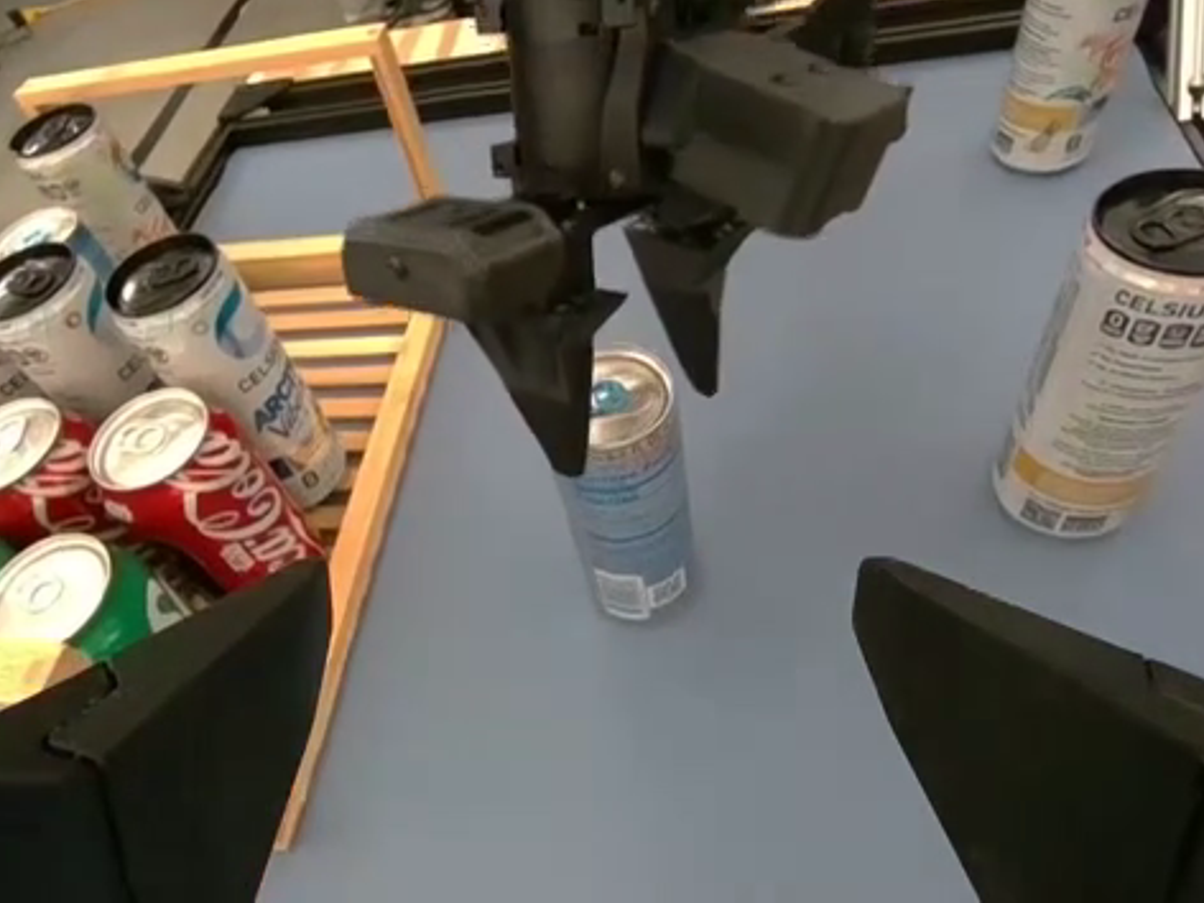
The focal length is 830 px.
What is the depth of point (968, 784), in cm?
8.4
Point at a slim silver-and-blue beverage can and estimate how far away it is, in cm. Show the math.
Pixel: (626, 485)
Edge pixels: (563, 492), (684, 478)
Size in the image = √((684 − 563)² + (492 − 478)²) = 122 px
Actual size ≈ 4.8 cm
Depth = focal length × actual size ÷ size in the image = 830 × 4.8 ÷ 122 = 32.7 cm
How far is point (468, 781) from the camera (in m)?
0.35
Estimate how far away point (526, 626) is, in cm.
38.8
